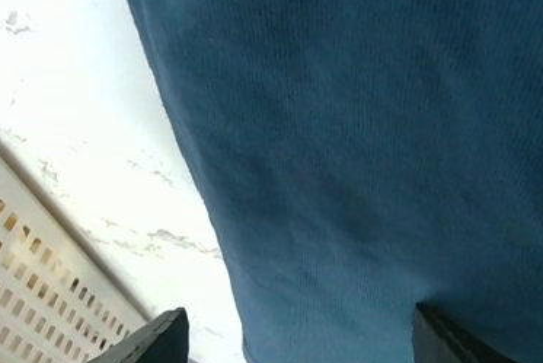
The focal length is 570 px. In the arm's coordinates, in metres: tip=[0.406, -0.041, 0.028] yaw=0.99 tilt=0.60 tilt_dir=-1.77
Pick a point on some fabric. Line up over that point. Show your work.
Fabric: pixel (481, 105)
Where the gripper would land: (319, 285)
Offset right in the image ≈ 0.022 m
Offset up in the image ≈ 0.078 m
Image right, in the arm's axes = (cos(yaw), sin(yaw)) = (cos(0.99), sin(0.99)) = (0.549, 0.836)
Image up, in the arm's axes = (-sin(yaw), cos(yaw)) = (-0.836, 0.549)
Move = offset right · image right + offset up · image up = 0.022 · (0.549, 0.836) + 0.078 · (-0.836, 0.549) = (-0.053, 0.061) m
New position = tip + move = (0.406, -0.041) + (-0.053, 0.061) = (0.353, 0.020) m
Length of the move = √((-0.053)² + 0.061²) = 0.081 m
Lined up before moving (within 0.02 m)? 0.081 ≥ 0.02, so no
